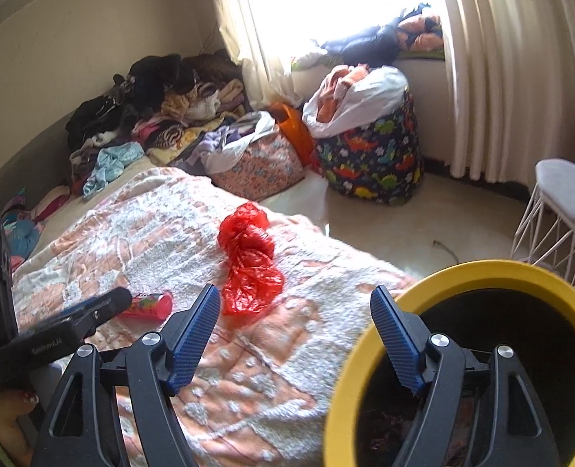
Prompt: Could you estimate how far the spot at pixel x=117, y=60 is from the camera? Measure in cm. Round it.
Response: 148

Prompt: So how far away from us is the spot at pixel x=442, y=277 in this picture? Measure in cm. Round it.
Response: 19

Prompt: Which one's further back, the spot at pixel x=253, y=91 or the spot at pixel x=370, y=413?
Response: spot at pixel x=253, y=91

